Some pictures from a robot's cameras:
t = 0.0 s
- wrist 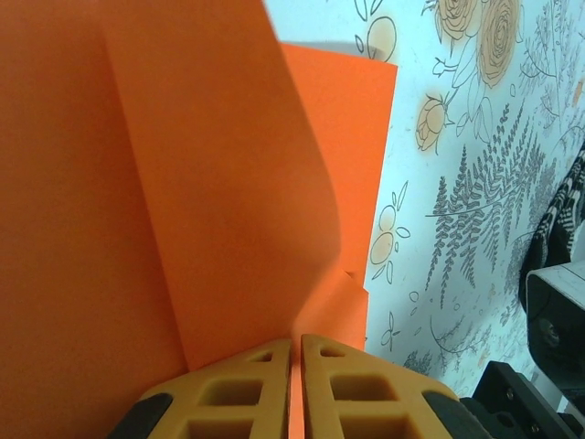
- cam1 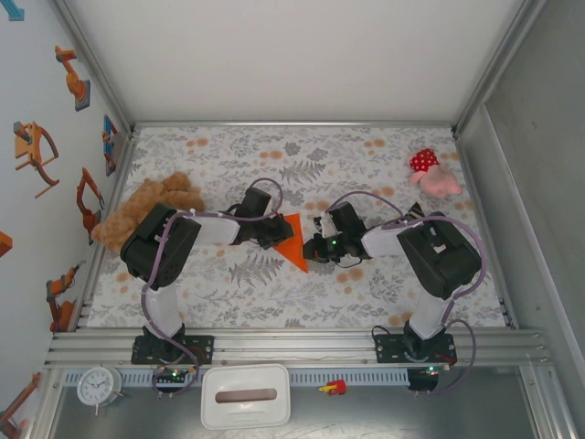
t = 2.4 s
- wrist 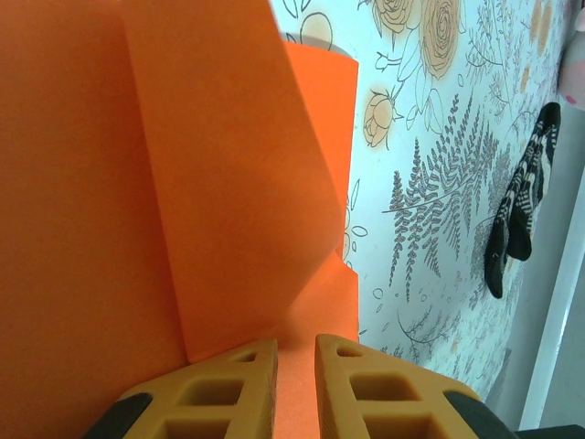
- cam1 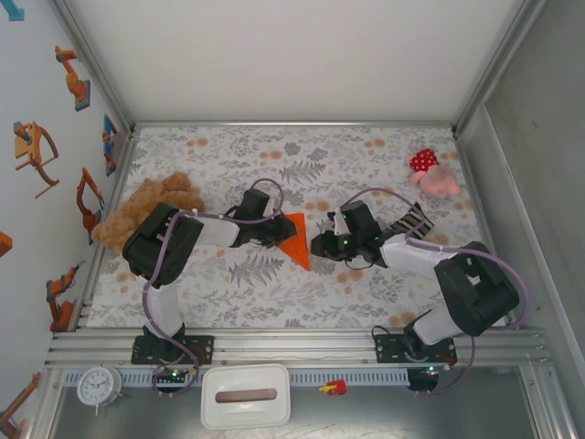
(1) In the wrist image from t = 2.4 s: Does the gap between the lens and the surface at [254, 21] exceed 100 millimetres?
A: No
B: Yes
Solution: A
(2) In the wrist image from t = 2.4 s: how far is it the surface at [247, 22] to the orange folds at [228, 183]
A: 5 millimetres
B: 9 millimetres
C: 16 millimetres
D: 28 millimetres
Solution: D
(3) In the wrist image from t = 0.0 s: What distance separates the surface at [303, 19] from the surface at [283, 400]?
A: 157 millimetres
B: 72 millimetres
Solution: B
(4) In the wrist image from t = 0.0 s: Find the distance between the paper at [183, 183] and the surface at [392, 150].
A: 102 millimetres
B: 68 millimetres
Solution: B
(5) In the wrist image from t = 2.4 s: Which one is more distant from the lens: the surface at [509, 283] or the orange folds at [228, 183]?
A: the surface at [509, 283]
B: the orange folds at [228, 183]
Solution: A
